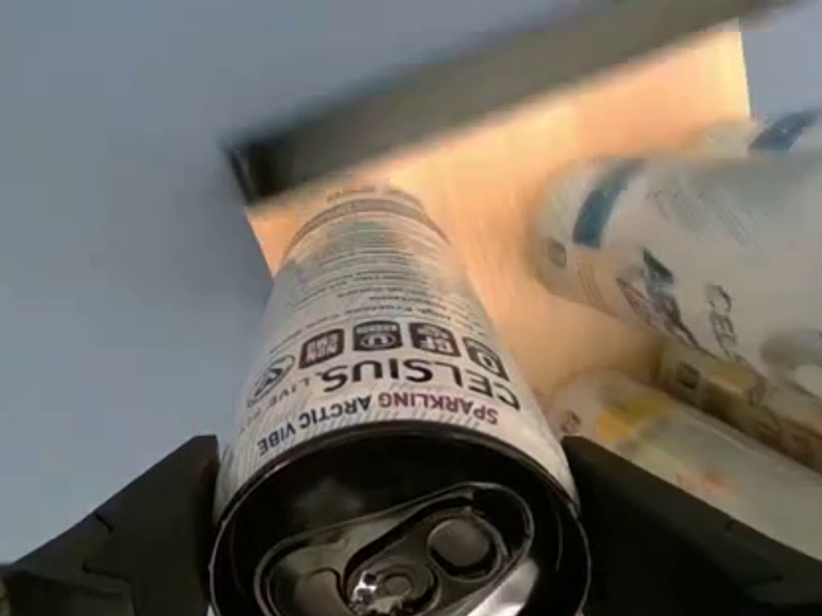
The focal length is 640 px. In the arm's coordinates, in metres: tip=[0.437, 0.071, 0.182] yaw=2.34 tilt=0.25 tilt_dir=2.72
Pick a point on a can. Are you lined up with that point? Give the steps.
Can: pixel (391, 476)
Going straight down, the gripper lands at: (398, 470)
Error right in the image ≈ -0.009 m
Error up in the image ≈ 0.011 m
Image right, in the arm's axes = (cos(yaw), sin(yaw)) = (cos(2.34), sin(2.34)) = (-0.696, 0.718)
Image up, in the arm's axes = (-sin(yaw), cos(yaw)) = (-0.718, -0.696)
Move = error right * image right + error up * image up = -0.009 * (-0.696, 0.718) + 0.011 * (-0.718, -0.696) = (-0.002, -0.014) m
New position = tip + move = (0.437, 0.071) + (-0.002, -0.014) = (0.435, 0.057) m
Distance to move = sqrt((-0.002)^2 + (-0.014)^2) = 0.014 m
Lined up (within 0.02 m)? 0.014 < 0.02, so yes
